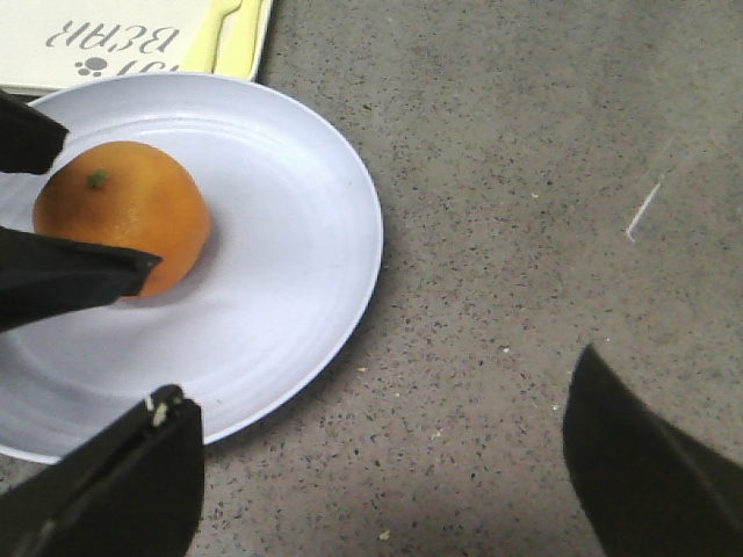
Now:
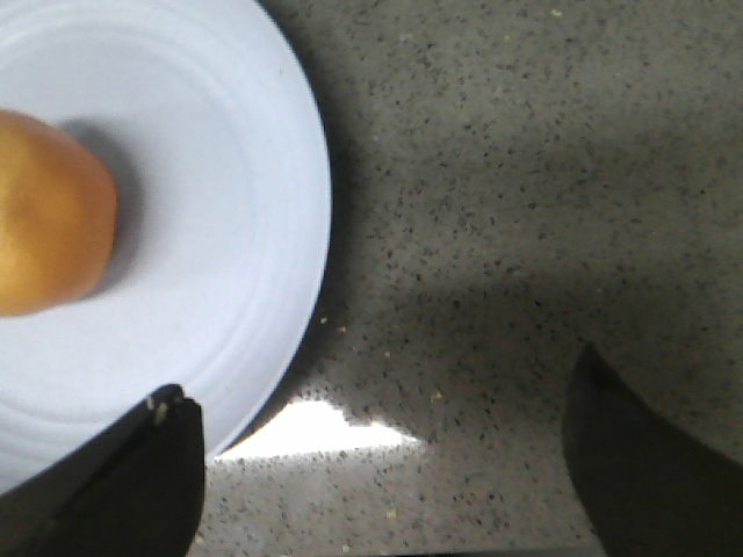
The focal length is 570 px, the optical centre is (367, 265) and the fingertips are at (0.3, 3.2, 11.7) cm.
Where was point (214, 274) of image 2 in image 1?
[263, 309]
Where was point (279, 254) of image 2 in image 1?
[324, 299]
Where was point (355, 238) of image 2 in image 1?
[382, 305]
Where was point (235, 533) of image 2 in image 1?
[223, 539]
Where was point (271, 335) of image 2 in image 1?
[301, 360]
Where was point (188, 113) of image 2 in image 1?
[271, 199]
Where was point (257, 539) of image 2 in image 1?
[245, 548]
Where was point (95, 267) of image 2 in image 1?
[178, 273]
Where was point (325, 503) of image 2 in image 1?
[321, 519]
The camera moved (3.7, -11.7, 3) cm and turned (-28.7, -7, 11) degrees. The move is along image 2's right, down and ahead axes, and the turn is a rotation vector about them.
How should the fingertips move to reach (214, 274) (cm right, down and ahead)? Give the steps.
In image 1: (263, 309)
Lens distortion: small
Without the rotation = (263, 309) rotated by (28.7, 7, -11) degrees = (311, 26)
Disparity in y = 26 - 274 = -248 px
Pixels from centre = 26 - 265 = -239 px
Depth = (focal length · move down - pixels from centre · move ahead) / disparity = (570 · (-11.7) - (-239) · 3) / (-248) = (-6669 - (-717)) / (-248) = -5952 / (-248) = 24.0 cm
Right of the camera = (x - centre x) · depth / focal length = (214 - 367) · 24.0 / 570 = -6.4 cm
Down from the camera = (y - centre y) · depth / focal length = (274 - 265) · 24.0 / 570 = 0.4 cm
From the fingertips = (right, down, depth) - fingertips = (-6.4, 0.4, 24.0) - (0.3, 3.2, 11.7) = (-6.7, -2.8, 12.3) cm
Would closing now pinch that exact spot? no
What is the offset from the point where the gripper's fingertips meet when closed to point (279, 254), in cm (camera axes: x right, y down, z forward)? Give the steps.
In image 1: (324, 299)
Lens distortion: small
Without the rotation = (324, 299) rotated by (28.7, 7, -11) degrees = (372, -1)
Disparity in y = -1 - 254 = -255 px
Pixels from centre = -1 - 265 = -266 px
Depth = (focal length · move down - pixels from centre · move ahead) / disparity = (570 · (-11.7) - (-266) · 3) / (-255) = (-6669 - (-798)) / (-255) = -5871 / (-255) = 23.0 cm
Right of the camera = (x - centre x) · depth / focal length = (279 - 367) · 23.0 / 570 = -3.6 cm
Down from the camera = (y - centre y) · depth / focal length = (254 - 265) · 23.0 / 570 = -0.4 cm
From the fingertips = (right, down, depth) - fingertips = (-3.6, -0.4, 23.0) - (0.3, 3.2, 11.7) = (-3.9, -3.6, 11.3) cm
Would closing now pinch that exact spot? no
